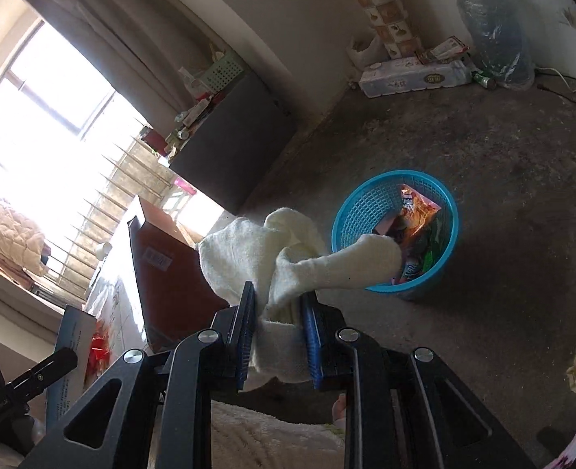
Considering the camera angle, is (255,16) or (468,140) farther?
(255,16)

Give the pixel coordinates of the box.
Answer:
[73, 328]

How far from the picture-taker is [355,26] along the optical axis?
1.00m

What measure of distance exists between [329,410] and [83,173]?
98.54 inches

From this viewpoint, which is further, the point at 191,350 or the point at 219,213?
the point at 219,213

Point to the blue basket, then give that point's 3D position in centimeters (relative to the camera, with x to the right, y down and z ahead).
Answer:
[360,212], at (16.0, -4.9, 53.9)

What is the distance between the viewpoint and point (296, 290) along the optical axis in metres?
0.10

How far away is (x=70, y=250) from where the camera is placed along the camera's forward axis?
1.82 m

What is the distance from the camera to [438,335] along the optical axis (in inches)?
18.08

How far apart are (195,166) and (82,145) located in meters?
1.64

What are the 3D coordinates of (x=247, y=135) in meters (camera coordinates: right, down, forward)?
(-0.187, -0.459, 1.089)

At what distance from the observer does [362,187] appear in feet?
1.70

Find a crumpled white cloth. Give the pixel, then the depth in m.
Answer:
(290,252), 0.123 m

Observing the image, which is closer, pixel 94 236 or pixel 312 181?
pixel 312 181

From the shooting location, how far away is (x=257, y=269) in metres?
0.12

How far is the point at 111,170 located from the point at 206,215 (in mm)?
1319

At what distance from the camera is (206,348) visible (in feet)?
0.23

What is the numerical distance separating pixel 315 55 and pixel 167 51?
0.76 m

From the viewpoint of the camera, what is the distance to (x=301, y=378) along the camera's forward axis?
98 millimetres

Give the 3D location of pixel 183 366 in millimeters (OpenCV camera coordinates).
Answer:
(-29, 38, 60)
